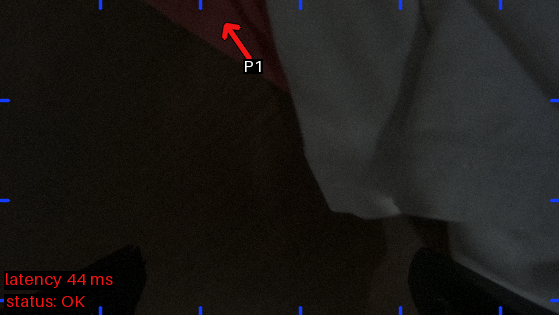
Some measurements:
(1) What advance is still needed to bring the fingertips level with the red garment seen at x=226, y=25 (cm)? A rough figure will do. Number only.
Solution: 6
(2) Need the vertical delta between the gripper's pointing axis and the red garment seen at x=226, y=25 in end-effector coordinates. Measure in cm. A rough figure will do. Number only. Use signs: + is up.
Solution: 7
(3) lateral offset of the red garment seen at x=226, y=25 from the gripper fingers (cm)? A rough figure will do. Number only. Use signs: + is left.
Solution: 2
